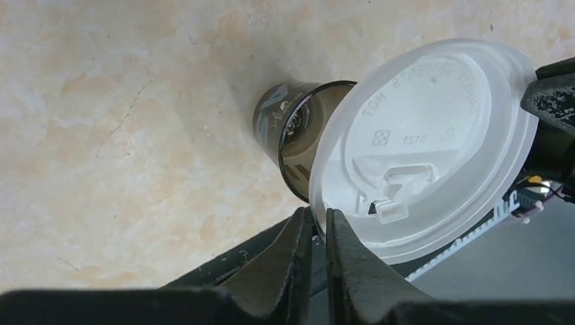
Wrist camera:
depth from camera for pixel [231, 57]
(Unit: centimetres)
33.4 cm.
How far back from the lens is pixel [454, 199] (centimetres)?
17.1 cm.
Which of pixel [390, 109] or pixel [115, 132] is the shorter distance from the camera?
Pixel [390, 109].
